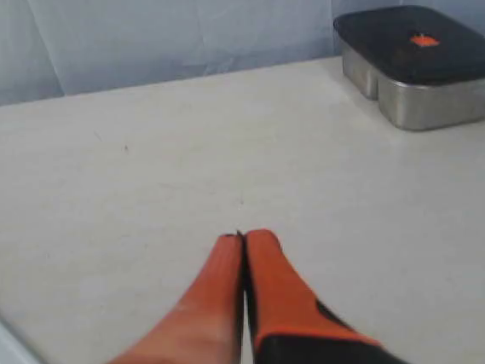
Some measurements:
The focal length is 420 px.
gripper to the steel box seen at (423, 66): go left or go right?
Right
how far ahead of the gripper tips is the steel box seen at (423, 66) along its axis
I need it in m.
0.388 m
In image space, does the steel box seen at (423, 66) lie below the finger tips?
No
